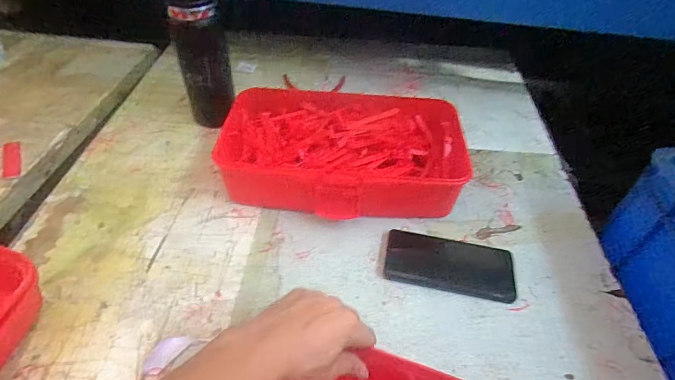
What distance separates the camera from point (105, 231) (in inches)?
21.66

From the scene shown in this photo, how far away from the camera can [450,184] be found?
549 millimetres

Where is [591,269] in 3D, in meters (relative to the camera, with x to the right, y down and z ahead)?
(0.344, 0.108, 0.536)

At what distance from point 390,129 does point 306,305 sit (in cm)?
34.5

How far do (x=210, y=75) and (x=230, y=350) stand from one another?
1.669ft

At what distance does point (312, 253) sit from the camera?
0.534 metres

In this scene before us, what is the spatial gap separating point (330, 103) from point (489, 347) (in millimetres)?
433

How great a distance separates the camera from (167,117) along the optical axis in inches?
28.90

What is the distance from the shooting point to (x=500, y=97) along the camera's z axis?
0.846m

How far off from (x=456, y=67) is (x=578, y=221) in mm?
491

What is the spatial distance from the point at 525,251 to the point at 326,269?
279 mm

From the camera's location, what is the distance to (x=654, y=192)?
505mm

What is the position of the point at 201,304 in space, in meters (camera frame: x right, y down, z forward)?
(-0.164, 0.138, 0.478)

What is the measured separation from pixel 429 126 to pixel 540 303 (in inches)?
12.22

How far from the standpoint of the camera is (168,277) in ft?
1.643

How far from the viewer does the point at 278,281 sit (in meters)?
0.503

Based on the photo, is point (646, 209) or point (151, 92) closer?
point (646, 209)

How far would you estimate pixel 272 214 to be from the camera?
57.9 centimetres

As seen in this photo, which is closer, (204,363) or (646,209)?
(204,363)

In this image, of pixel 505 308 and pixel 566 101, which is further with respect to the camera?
pixel 566 101

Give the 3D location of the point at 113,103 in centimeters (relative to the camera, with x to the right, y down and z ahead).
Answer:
(-42.1, -16.3, 74.6)

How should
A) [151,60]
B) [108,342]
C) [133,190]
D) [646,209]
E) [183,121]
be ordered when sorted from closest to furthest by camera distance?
[108,342]
[646,209]
[133,190]
[183,121]
[151,60]

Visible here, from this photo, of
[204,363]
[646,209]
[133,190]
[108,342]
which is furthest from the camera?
[133,190]
